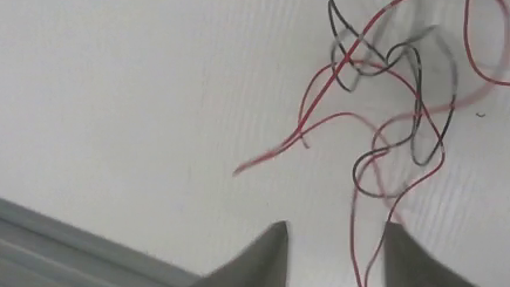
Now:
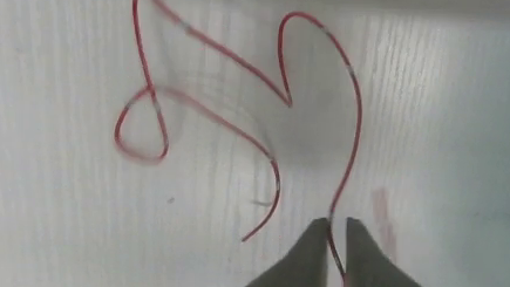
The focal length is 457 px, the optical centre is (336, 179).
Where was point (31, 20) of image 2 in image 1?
out of view
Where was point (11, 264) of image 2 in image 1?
out of view
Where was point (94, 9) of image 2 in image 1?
out of view
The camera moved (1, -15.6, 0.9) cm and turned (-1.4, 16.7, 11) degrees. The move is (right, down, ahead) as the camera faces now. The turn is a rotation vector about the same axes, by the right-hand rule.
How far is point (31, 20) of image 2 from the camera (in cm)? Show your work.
In image 1: out of view, so can't triangulate
Estimated depth ≈ 16.1 cm
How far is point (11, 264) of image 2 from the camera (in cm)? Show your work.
In image 1: out of view, so can't triangulate
Estimated depth ≈ 19.4 cm
